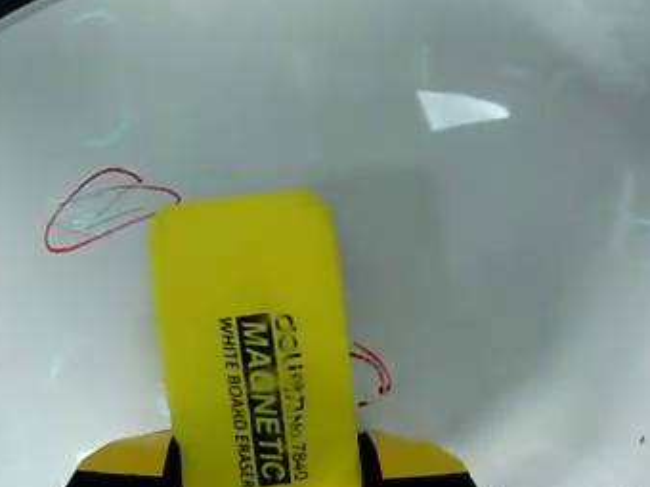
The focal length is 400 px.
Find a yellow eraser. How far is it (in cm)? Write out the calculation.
Pixel: (251, 321)
Edges: (166, 398), (351, 377)
Size in the image = √((351 − 166)² + (398 − 377)²) = 186 px
Physical size ≈ 4.6 cm
Depth = focal length × physical size / size in the image = 400 × 4.6 / 186 = 9.9 cm
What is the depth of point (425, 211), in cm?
13.3
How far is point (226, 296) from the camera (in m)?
0.097
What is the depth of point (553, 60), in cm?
14.2
